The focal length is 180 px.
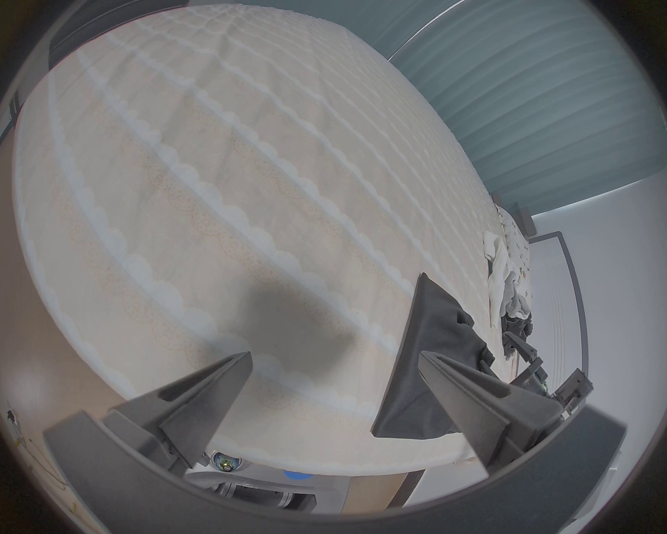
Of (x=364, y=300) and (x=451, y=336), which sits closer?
(x=364, y=300)

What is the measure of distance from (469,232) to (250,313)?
0.554 metres

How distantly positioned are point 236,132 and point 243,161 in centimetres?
3.9

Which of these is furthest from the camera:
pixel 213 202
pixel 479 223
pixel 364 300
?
pixel 479 223

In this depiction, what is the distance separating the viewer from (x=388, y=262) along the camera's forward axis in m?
0.215

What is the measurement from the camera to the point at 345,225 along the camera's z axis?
0.190m

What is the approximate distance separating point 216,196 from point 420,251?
0.268m

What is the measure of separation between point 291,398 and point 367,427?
9.7 centimetres

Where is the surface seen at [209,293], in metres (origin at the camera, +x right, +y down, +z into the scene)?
(-0.085, 0.018, 0.109)

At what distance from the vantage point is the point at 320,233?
171 mm

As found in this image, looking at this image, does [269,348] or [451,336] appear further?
[451,336]

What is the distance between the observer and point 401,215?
25.3cm

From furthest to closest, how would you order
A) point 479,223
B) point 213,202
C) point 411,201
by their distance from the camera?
point 479,223
point 411,201
point 213,202

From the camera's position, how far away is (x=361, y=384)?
159mm

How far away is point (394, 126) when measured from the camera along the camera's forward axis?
32.8cm

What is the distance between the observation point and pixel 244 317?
119mm

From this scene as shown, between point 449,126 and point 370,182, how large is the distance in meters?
1.434

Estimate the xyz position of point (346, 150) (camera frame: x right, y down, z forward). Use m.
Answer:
(0.017, -0.155, 0.218)

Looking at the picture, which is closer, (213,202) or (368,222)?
(213,202)

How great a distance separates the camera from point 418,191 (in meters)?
0.303

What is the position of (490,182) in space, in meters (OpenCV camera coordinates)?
(1.317, -0.717, 1.141)

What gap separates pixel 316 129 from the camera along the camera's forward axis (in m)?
0.198
